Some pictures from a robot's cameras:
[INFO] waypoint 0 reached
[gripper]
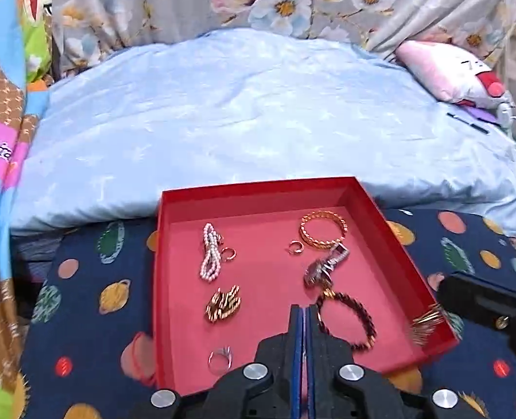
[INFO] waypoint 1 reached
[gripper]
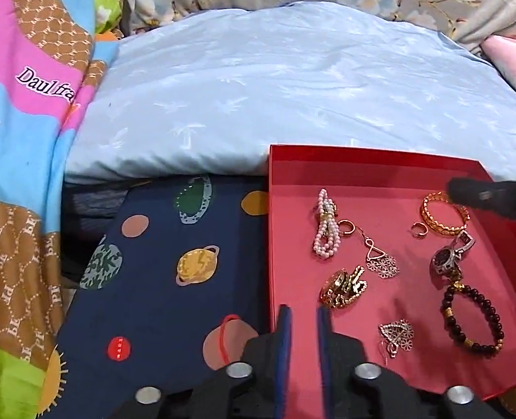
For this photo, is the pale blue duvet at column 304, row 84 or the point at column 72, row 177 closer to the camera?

The point at column 72, row 177.

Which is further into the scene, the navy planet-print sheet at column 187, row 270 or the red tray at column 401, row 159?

The red tray.

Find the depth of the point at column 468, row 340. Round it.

Roughly 7 inches.

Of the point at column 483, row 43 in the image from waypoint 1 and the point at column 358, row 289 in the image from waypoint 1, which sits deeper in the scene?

The point at column 483, row 43 in the image from waypoint 1.

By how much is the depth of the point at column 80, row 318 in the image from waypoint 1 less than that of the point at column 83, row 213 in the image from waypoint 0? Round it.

5 inches.

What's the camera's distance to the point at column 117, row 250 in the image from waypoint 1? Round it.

Roughly 10 inches.

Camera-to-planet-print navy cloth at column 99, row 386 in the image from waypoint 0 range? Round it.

Roughly 8 inches.

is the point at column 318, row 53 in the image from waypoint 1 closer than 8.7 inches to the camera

No.

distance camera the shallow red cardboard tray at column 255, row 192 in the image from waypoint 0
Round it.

Roughly 14 inches.

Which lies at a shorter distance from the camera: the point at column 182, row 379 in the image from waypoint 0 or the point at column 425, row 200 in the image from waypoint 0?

The point at column 182, row 379 in the image from waypoint 0.

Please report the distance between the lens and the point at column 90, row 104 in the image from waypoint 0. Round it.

Roughly 22 inches.

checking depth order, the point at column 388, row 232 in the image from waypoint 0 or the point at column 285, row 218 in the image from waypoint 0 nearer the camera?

The point at column 388, row 232 in the image from waypoint 0.

